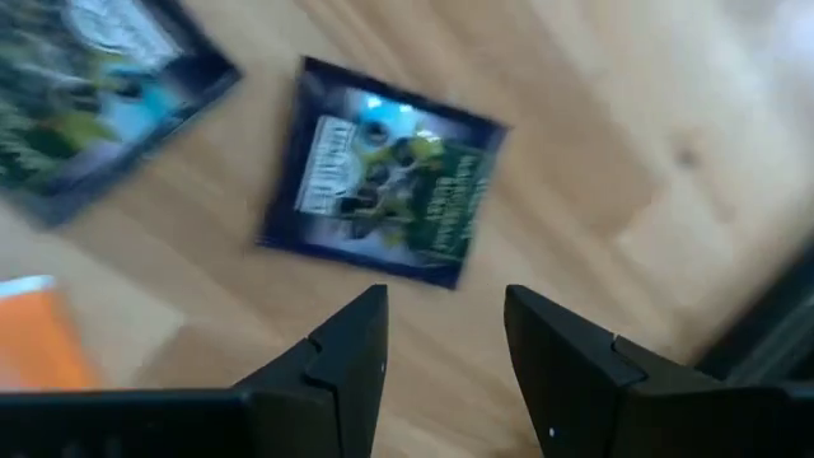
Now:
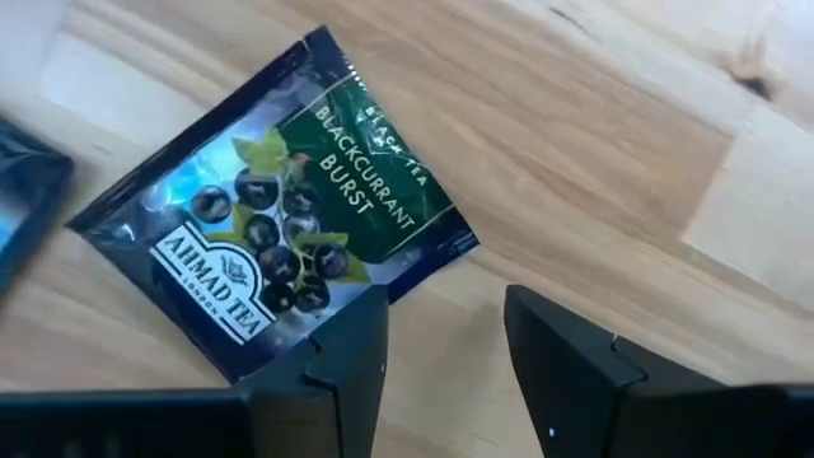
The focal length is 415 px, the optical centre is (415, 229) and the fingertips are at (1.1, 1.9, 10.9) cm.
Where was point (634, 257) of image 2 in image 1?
[588, 245]
